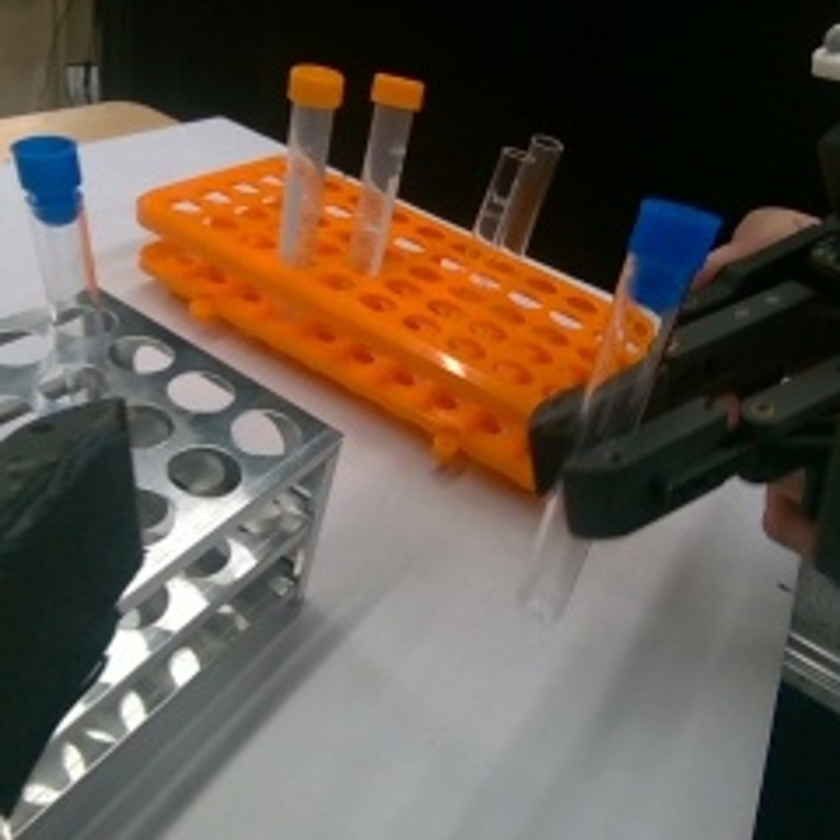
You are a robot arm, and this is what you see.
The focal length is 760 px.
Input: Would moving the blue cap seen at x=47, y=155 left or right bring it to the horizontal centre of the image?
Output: right
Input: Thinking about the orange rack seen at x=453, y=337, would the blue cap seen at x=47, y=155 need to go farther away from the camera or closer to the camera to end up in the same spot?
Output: farther
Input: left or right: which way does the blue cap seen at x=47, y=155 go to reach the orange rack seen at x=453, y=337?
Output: right
